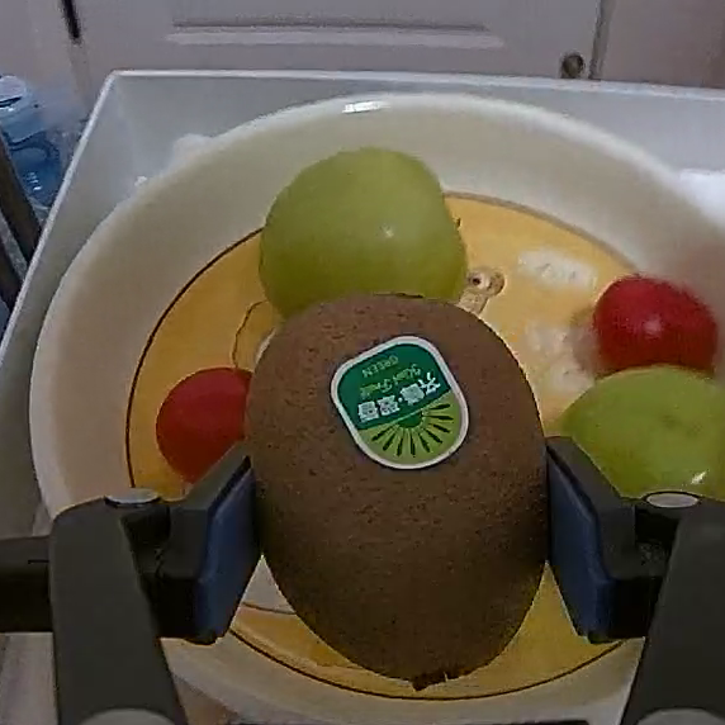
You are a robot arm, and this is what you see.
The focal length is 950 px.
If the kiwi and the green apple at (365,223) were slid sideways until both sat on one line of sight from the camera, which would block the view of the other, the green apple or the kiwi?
the kiwi

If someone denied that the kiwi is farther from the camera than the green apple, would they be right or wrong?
right

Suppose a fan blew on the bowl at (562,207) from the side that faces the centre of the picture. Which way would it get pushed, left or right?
right

